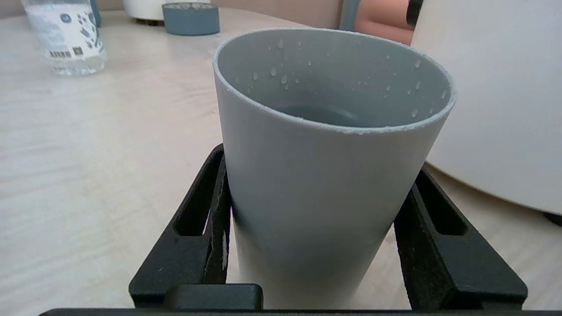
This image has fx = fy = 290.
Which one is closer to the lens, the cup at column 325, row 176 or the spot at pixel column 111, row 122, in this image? cup at column 325, row 176
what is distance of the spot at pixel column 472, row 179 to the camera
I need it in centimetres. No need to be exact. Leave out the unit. 22
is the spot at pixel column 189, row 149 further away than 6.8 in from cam yes
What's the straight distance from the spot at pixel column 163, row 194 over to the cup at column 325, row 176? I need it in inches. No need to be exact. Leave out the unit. 7
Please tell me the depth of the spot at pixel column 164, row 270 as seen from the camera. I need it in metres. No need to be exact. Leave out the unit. 0.07
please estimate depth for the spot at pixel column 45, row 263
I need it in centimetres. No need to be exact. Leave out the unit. 17
